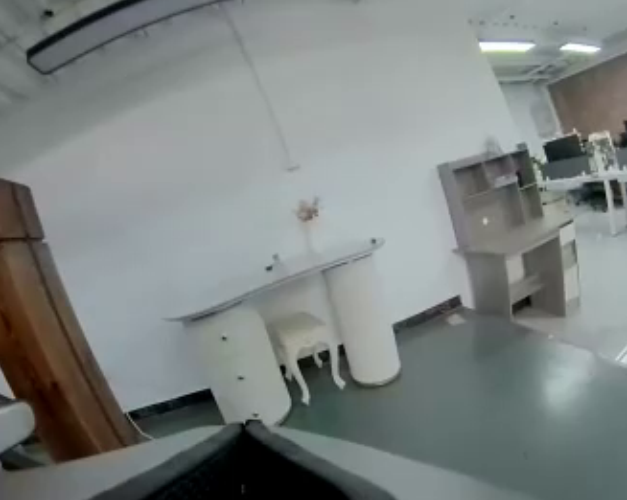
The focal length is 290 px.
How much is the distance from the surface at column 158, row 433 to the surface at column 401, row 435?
Around 142.5cm
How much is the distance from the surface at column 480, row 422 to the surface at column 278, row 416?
Around 94.1cm
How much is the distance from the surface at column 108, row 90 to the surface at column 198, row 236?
Around 120.1cm
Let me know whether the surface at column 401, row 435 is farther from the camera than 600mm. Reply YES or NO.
YES
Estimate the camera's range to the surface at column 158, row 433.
Around 141.6cm
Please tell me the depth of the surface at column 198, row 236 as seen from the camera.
Around 168.7cm
